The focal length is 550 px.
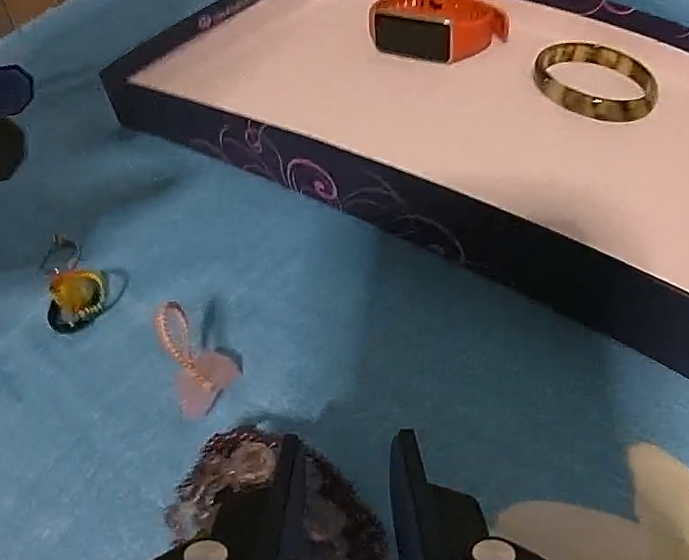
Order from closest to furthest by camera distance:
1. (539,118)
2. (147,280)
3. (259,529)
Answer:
(259,529) < (147,280) < (539,118)

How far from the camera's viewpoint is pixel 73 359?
17.0 centimetres

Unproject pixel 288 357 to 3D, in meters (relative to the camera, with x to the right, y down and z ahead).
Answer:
(-0.017, 0.023, 0.161)

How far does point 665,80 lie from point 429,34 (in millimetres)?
124

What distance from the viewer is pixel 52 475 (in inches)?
5.61

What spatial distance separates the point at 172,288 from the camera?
0.185 metres

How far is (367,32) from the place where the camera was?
0.948 ft

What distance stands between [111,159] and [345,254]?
0.138m

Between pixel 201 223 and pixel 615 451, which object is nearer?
pixel 615 451

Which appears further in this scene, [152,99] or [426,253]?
[152,99]

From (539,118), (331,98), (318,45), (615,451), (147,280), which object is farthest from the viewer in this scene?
(318,45)

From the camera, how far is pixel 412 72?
255 mm

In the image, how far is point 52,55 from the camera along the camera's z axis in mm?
353

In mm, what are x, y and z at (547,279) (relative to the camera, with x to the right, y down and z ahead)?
(59, -1, 152)

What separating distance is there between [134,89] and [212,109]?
0.058 metres

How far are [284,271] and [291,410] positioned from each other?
0.052 meters

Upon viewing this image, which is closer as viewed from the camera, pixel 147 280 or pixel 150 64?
pixel 147 280

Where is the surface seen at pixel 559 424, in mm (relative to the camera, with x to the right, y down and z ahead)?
(58, 38, 137)

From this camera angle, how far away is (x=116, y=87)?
0.788ft

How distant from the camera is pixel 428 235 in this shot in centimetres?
17.5

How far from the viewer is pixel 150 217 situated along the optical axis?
0.696 ft

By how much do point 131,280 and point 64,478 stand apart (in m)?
0.077

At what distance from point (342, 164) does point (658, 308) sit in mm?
106
